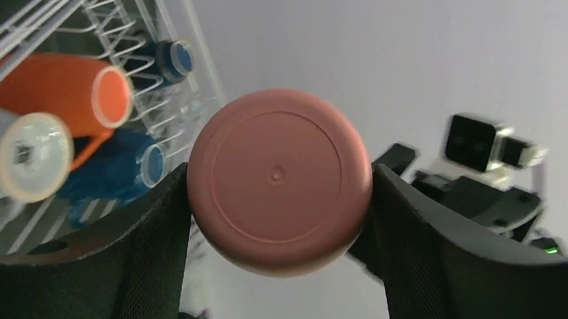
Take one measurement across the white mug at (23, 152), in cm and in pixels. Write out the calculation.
Actual size: about 6.2 cm
Edges: (23, 115), (23, 202)
Size in pixels = 202 - 115 = 87 px
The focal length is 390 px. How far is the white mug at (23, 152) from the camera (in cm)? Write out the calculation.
Distance = focal length * actual size / size in pixels = 390 * 6.2 / 87 = 27.8 cm
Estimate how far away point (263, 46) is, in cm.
70.9
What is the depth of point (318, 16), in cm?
68.2
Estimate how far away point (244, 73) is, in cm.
72.5
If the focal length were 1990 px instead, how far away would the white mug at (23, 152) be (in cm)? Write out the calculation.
Distance = focal length * actual size / size in pixels = 1990 * 6.2 / 87 = 141.8 cm
